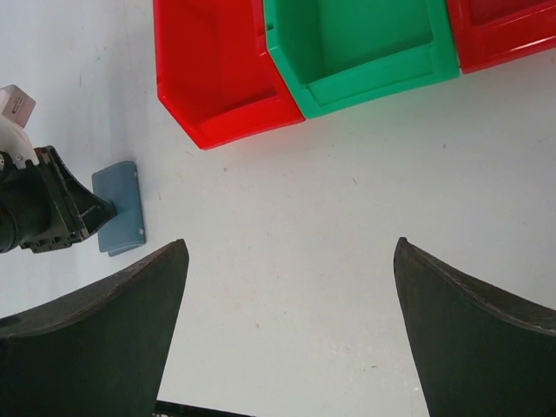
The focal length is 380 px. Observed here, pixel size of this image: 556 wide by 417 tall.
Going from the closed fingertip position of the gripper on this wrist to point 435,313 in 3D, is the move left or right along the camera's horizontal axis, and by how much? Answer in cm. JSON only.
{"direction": "right", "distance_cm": 4.1}

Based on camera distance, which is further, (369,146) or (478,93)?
(369,146)

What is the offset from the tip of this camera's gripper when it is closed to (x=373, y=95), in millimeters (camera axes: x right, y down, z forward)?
(68, -102, 131)

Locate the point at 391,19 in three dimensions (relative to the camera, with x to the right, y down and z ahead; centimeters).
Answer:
(9.3, -15.5, 30.1)

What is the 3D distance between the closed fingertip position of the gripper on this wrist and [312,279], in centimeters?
19.3

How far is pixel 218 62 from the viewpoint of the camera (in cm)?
39.8

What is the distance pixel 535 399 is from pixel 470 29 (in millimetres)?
229

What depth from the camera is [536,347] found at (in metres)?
0.061

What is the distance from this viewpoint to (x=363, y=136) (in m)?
0.314

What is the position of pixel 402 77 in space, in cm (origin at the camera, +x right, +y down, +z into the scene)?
(8.9, -9.3, 26.3)

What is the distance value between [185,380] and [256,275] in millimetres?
157

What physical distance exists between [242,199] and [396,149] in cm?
16.0

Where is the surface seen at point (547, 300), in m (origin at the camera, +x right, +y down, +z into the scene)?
(0.179, 0.061, 0.238)

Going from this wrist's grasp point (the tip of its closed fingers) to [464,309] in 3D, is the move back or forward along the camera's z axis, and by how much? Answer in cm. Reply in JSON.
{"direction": "back", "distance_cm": 6.2}

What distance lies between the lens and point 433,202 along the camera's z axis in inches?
11.04

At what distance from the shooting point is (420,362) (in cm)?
11.8

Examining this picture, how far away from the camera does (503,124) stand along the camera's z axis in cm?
25.7

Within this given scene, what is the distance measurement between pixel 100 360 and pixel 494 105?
0.284 metres

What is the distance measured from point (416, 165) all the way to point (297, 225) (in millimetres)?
117

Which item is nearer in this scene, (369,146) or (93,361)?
(93,361)

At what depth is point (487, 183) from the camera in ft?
0.855

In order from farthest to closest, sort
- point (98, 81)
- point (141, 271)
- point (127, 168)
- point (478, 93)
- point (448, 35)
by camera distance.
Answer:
point (98, 81) > point (127, 168) > point (478, 93) > point (448, 35) > point (141, 271)

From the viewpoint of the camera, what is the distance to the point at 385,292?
0.299 metres

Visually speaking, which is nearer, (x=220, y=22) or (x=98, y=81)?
(x=220, y=22)

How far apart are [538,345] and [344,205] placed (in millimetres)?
261

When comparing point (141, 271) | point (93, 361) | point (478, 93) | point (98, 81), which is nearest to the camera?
point (93, 361)

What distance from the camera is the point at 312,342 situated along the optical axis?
333mm
